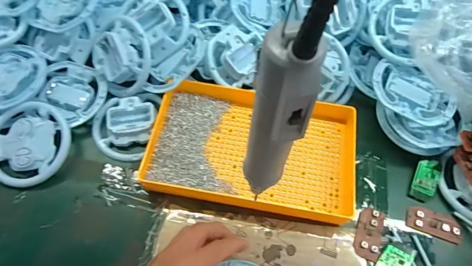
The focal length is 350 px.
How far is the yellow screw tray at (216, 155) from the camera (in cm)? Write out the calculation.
Edges: (150, 134), (356, 169)
Actual size ≈ 25.7 cm
Size in pixels = √((356 − 150)² + (169 − 134)²) = 209 px
Depth = focal length × actual size ÷ size in pixels = 350 × 25.7 ÷ 209 = 43.0 cm
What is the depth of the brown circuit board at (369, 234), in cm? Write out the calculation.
Edges: (373, 209), (364, 259)
Actual size ≈ 5.9 cm
Size in pixels = √((373 − 364)² + (259 − 209)²) = 51 px
Depth = focal length × actual size ÷ size in pixels = 350 × 5.9 ÷ 51 = 40.5 cm
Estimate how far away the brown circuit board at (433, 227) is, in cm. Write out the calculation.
Edges: (406, 213), (461, 233)
Actual size ≈ 7.0 cm
Size in pixels = √((461 − 406)² + (233 − 213)²) = 59 px
Depth = focal length × actual size ÷ size in pixels = 350 × 7.0 ÷ 59 = 41.5 cm
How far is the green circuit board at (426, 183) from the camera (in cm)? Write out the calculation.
Edges: (432, 159), (419, 201)
Actual size ≈ 5.5 cm
Size in pixels = √((432 − 419)² + (201 − 159)²) = 44 px
Depth = focal length × actual size ÷ size in pixels = 350 × 5.5 ÷ 44 = 43.8 cm
